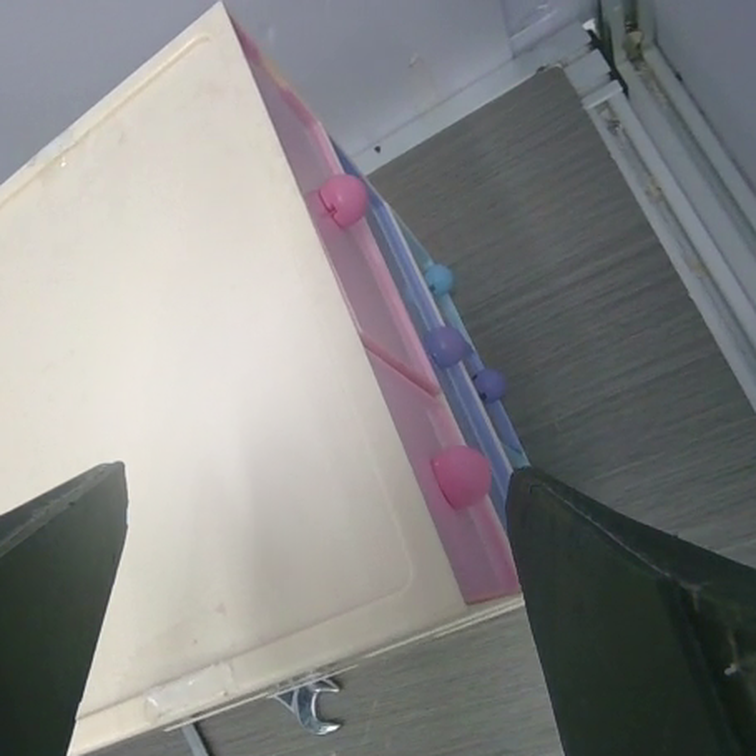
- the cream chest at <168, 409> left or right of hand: left
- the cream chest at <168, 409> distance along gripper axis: 0.049 m
